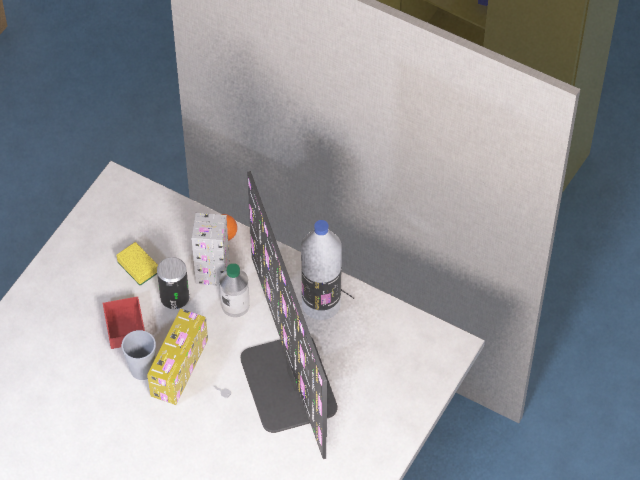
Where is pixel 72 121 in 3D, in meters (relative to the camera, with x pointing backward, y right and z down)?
(-5.846, -0.734, -0.351)

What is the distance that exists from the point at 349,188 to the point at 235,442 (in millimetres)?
846

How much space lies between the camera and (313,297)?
4362 mm

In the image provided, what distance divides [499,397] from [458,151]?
987 millimetres

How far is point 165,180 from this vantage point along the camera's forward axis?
5726 millimetres

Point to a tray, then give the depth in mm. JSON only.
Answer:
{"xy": [122, 319], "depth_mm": 4431}

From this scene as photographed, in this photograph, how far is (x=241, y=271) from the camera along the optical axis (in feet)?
14.31

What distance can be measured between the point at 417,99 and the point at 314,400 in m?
0.79

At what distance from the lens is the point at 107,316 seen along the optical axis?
4.43 metres

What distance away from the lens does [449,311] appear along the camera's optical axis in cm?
502.9

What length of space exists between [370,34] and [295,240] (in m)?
0.98

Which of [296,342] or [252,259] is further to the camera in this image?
[252,259]

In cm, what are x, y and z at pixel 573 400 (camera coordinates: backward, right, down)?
(-531.8, 68.4, 43.3)

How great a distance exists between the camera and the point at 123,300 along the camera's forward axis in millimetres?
4417

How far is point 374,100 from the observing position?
4.50 metres

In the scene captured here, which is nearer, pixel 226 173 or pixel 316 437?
pixel 316 437

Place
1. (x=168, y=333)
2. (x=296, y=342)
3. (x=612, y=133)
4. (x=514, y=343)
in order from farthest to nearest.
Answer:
(x=612, y=133) → (x=514, y=343) → (x=168, y=333) → (x=296, y=342)

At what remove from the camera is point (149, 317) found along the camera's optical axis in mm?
4437
